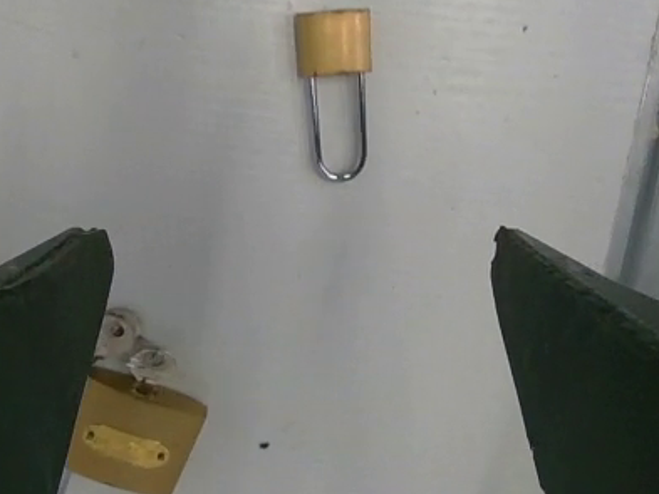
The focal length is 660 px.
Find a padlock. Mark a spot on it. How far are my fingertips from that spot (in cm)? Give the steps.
Where the fingertips would meet: pixel (298, 245), depth ≈ 14.9 cm
Padlock: pixel (138, 427), depth ≈ 28.5 cm
Ahead = object depth − fingertip depth = 28.5 − 14.9 = 13.6 cm
Right of the fingertips ≈ -6.9 cm
Down from the fingertips ≈ 9.6 cm
Straight-line distance = √(ahead² + right² + down²) = √(13.6² + (-6.9)² + 9.6²) = 18.0 cm
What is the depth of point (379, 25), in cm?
28.1
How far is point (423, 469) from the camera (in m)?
0.326
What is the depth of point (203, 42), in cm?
27.4
